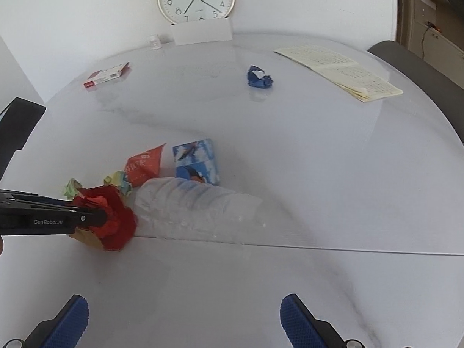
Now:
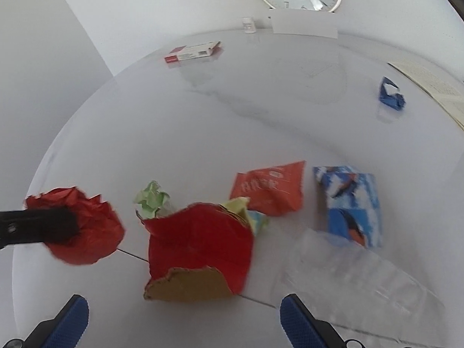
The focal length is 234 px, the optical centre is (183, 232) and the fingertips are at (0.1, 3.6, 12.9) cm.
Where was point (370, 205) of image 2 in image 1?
[207, 158]
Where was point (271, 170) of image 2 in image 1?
[142, 154]
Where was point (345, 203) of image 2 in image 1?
[187, 161]
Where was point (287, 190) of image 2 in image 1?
[151, 164]
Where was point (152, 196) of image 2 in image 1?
[71, 188]
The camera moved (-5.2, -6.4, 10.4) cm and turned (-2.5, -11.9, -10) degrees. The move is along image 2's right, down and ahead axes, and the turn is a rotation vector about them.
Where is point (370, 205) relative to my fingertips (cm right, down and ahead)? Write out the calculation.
In image 1: (207, 158)
Lens distortion: too large to triangulate
Depth by eye ≈ 14.0 cm
Right of the camera ≈ 14.8 cm
Down from the camera ≈ -2.1 cm
From the fingertips = (right, down, depth) - fingertips = (14.8, -2.1, 14.0) - (0.1, 3.6, 12.9) = (14.7, -5.7, 1.1) cm
Is that point where the fingertips would close? no
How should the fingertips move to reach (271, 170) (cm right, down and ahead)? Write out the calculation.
In image 1: (142, 154)
Lens distortion: too large to triangulate
Depth by eye ≈ 19.4 cm
Right of the camera ≈ 7.9 cm
Down from the camera ≈ -5.6 cm
From the fingertips = (right, down, depth) - fingertips = (7.9, -5.6, 19.4) - (0.1, 3.6, 12.9) = (7.8, -9.2, 6.5) cm
Is that point where the fingertips would close? no
